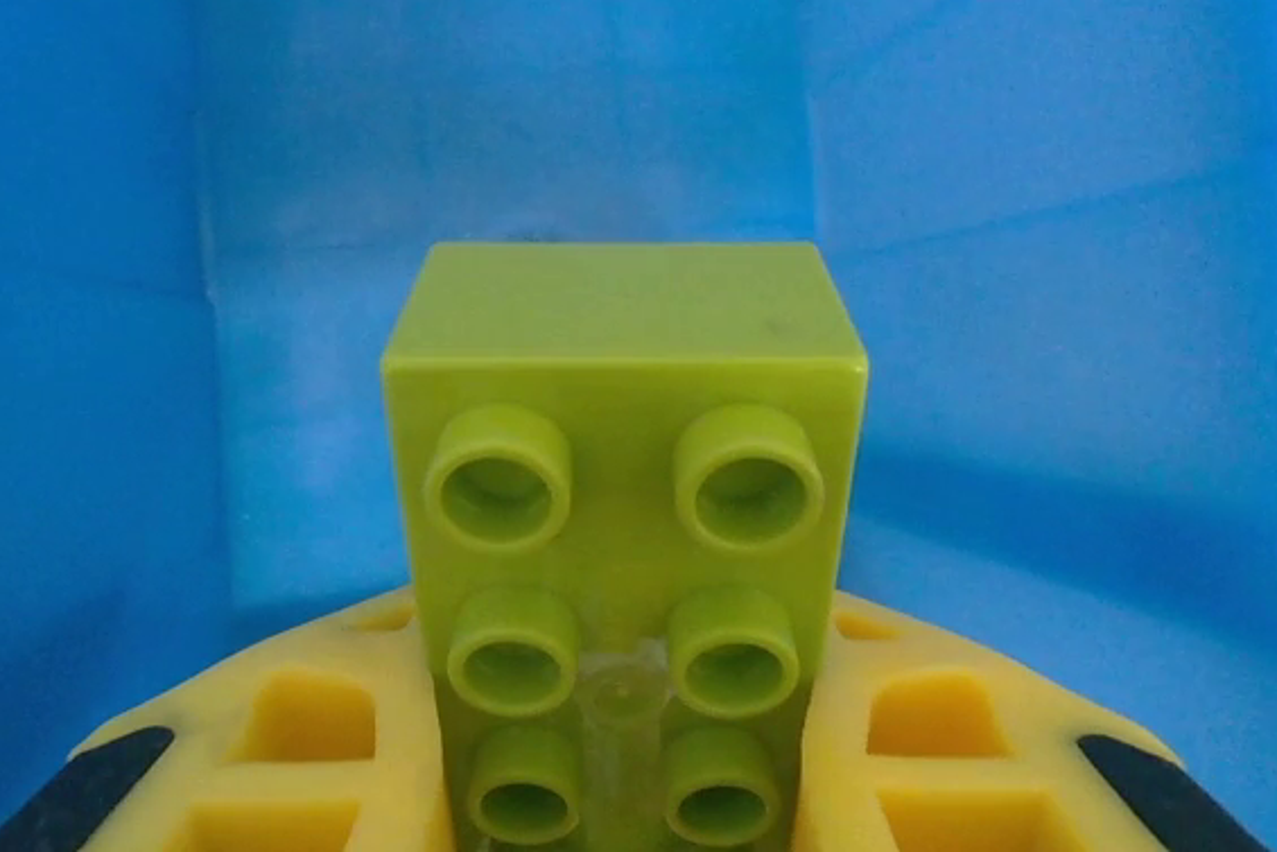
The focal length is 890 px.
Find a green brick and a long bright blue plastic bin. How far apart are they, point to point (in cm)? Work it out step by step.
Green brick: at (624, 421), depth: about 5.7 cm
Long bright blue plastic bin: at (231, 37), depth: about 17.0 cm
Difference across the image: about 9.5 cm
Depth difference = 17.0 - 5.7 = 11.3 cm
Distance = sqrt(difference across the image^2 + depth difference^2) = sqrt(9.5^2 + 11.3^2) = 14.8 cm
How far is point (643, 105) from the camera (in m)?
0.186
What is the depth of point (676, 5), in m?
0.189
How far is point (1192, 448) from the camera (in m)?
0.105
